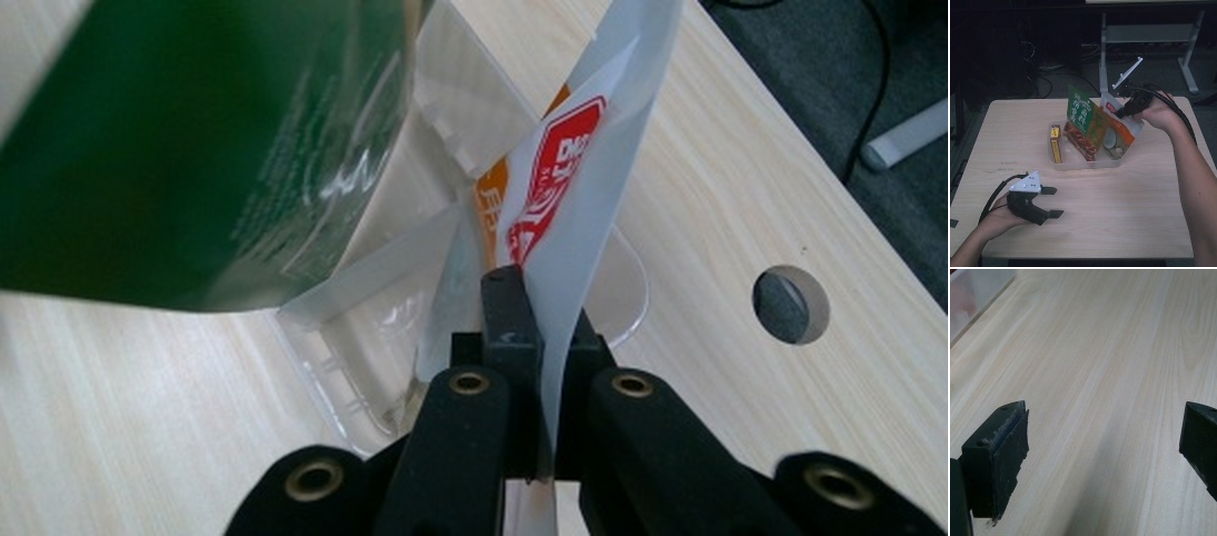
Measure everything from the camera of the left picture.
(1) From where the camera is, is the point at (414, 216) the more distant one compared to the point at (624, 248)? Write 1 for yes and 0 for no.
Solution: 1
(2) Distance between the point at (918, 367) and the point at (709, 372) please
(Unit: centimeters) Number only.
Solution: 13.0
(3) Give me the depth of the point at (918, 367). (Unit: centimeters) Number only.
Solution: 29.0
(4) Work out whether the point at (421, 346) or the point at (597, 453) is the more distant one.
Solution: point at (421, 346)
(5) Camera distance of the point at (212, 435)? (Unit: centimeters) Number only.
Solution: 25.2
(6) How far away from the viewer does the point at (709, 372) sit? (Unit: centimeters) Number only.
Solution: 28.1
